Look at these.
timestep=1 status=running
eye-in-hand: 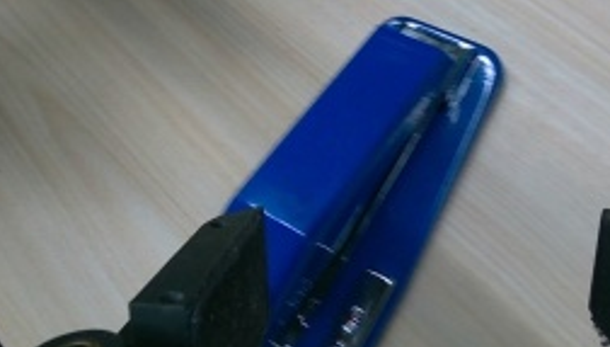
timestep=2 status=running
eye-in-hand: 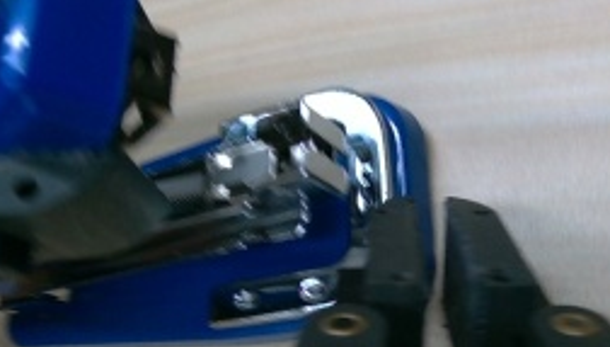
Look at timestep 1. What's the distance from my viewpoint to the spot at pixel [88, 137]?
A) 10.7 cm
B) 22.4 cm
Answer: B
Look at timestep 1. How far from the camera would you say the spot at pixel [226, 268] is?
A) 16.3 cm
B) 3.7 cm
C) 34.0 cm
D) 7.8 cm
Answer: D
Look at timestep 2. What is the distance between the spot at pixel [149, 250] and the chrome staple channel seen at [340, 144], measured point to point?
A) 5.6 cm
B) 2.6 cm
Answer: A
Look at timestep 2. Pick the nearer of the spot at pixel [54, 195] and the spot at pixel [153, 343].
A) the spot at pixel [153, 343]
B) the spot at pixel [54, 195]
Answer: B
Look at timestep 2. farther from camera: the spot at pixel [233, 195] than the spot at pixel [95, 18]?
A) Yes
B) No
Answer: A
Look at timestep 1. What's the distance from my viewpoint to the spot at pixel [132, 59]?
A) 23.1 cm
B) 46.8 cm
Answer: A
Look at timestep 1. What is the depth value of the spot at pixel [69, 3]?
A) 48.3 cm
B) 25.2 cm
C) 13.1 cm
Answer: B
